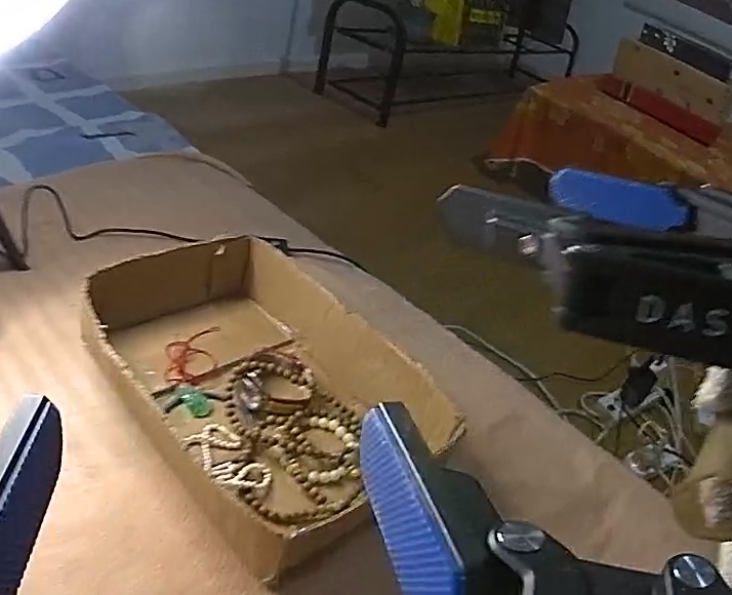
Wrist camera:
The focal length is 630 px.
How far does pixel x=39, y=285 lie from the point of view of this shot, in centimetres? About 50.8cm.
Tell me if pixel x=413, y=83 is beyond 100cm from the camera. Yes.
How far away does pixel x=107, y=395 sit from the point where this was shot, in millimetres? About 430mm.
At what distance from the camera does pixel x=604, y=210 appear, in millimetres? About 229mm.
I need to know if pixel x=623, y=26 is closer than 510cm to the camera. Yes.
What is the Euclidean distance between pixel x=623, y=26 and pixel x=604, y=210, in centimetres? About 329.2cm.
